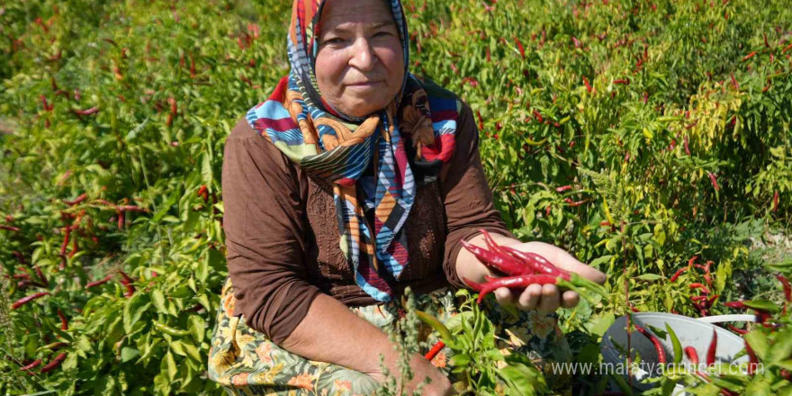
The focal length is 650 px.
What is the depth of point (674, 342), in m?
1.465
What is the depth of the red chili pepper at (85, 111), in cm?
354.6
